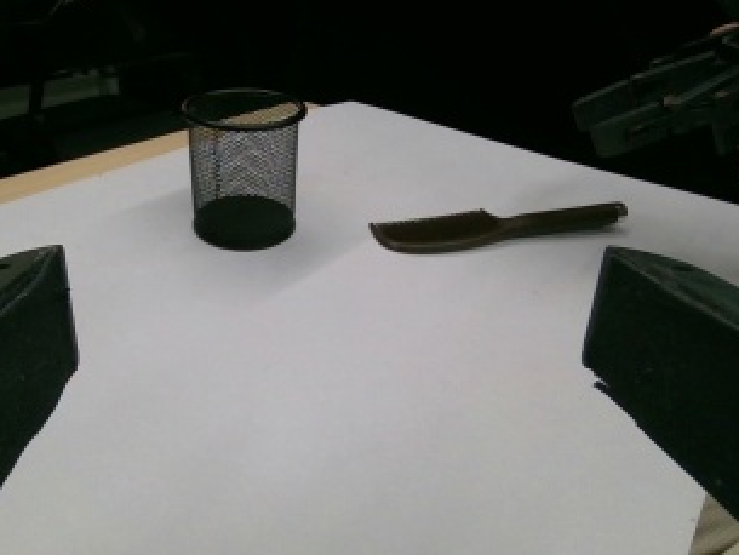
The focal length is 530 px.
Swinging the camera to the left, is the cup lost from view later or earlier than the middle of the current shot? later
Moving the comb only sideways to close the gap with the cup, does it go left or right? left
